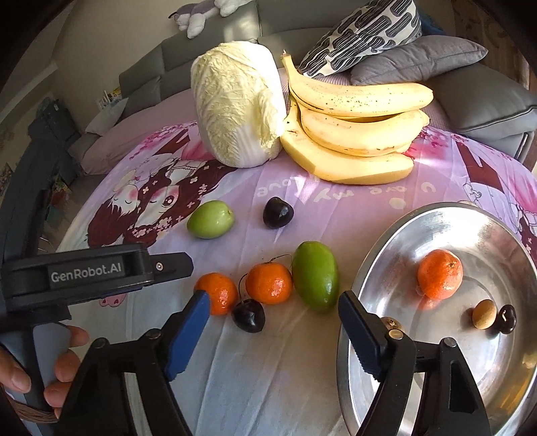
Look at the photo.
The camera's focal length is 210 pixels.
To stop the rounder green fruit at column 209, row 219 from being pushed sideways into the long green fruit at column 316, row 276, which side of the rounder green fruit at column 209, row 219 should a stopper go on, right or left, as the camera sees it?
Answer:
right
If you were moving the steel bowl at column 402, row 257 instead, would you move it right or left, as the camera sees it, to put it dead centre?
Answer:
left
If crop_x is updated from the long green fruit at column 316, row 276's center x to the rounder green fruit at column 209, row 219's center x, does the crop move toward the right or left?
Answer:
left
